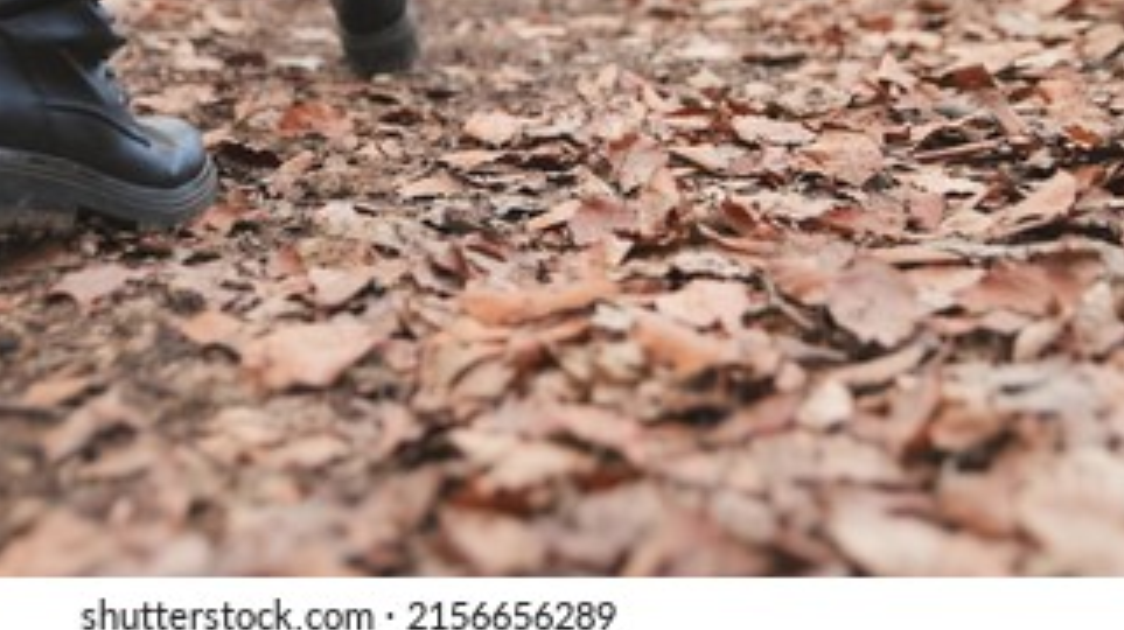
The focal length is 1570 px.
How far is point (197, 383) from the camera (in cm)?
89.1
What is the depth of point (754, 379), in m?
0.84
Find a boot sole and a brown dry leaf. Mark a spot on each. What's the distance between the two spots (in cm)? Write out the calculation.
Boot sole: pixel (33, 190), depth ≈ 100.5 cm
Brown dry leaf: pixel (912, 544), depth ≈ 74.0 cm
Difference across the image ≈ 49.5 cm
Depth difference = 100.5 − 74.0 = 26.5 cm
Distance = √(difference across the image² + depth difference²) = √(49.5² + 26.5²) = 56.1 cm
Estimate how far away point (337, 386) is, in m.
0.89
